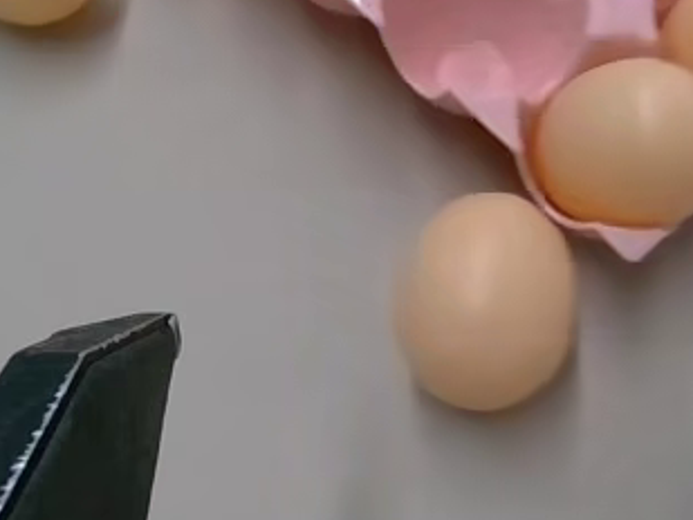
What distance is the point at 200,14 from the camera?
260 millimetres

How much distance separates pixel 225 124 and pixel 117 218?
39mm

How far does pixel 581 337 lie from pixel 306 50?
113 mm

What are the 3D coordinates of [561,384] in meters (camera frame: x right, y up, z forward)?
(0.049, -0.028, 0.199)

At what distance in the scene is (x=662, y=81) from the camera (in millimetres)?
192

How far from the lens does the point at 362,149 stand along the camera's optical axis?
0.235 metres

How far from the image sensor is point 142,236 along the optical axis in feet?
0.731

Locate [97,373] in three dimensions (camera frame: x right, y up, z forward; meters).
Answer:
(-0.021, -0.010, 0.076)

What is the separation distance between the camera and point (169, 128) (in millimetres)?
240

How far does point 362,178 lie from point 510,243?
2.28 inches

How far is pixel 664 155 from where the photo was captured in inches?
7.31

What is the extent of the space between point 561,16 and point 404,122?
0.049 m

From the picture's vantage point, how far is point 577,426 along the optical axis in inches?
7.60

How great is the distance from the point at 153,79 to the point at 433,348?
119 millimetres

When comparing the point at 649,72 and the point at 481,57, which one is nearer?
the point at 649,72

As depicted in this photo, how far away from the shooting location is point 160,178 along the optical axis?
23.2 centimetres

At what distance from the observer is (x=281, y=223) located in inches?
8.80

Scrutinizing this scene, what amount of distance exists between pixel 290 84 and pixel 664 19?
100 mm

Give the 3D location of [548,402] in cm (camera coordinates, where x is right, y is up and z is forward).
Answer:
(4.6, -3.2, 19.6)

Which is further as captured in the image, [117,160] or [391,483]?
[117,160]
